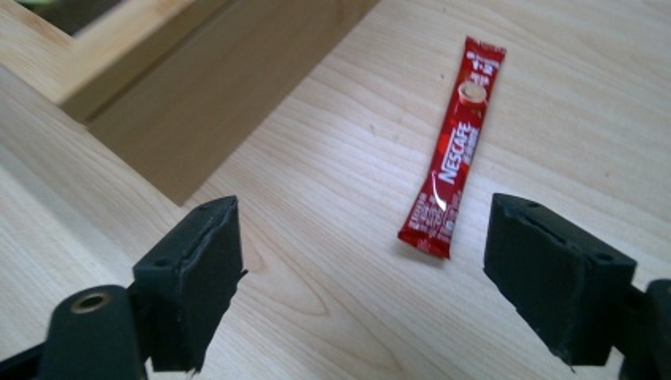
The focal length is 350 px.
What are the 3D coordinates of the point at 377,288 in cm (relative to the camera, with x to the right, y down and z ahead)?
(2.1, 4.8, 16.7)

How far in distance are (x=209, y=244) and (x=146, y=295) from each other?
1.6 cm

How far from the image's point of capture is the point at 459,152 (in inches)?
7.12

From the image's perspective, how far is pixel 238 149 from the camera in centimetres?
20.9

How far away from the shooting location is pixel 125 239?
0.188 meters

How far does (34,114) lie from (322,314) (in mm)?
240

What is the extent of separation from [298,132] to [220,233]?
0.137m

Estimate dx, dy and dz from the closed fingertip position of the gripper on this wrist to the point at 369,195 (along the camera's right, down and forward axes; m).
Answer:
(0.010, -0.003, 0.077)

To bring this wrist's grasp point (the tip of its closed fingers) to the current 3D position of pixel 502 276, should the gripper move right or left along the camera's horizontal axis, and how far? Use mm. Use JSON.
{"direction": "right", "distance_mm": 34}

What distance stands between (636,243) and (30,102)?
380 mm

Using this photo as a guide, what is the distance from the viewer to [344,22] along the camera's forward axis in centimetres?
23.5

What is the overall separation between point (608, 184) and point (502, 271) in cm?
14.0

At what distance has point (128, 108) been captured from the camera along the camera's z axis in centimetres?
13.8

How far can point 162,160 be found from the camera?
0.546ft

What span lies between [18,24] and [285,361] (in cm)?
17.7

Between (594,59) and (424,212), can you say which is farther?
(594,59)

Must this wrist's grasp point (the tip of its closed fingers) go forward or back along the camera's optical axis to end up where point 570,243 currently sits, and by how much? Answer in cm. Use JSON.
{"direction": "back", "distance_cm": 4.4}

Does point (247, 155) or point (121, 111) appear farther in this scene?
point (247, 155)

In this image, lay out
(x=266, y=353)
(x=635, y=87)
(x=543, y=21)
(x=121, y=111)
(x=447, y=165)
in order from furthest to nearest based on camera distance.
(x=543, y=21) > (x=635, y=87) > (x=447, y=165) > (x=266, y=353) > (x=121, y=111)

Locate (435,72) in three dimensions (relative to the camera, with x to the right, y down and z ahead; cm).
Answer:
(6.6, -7.7, 22.4)

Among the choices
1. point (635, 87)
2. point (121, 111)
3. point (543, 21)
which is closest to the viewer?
point (121, 111)

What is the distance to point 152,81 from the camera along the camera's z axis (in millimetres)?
141

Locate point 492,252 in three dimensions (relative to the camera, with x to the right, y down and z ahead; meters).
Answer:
(0.042, 0.017, 0.092)

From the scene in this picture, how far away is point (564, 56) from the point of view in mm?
221

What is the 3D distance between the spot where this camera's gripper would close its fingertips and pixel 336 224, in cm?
7.2

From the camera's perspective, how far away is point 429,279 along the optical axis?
167 mm

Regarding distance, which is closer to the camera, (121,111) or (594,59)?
(121,111)
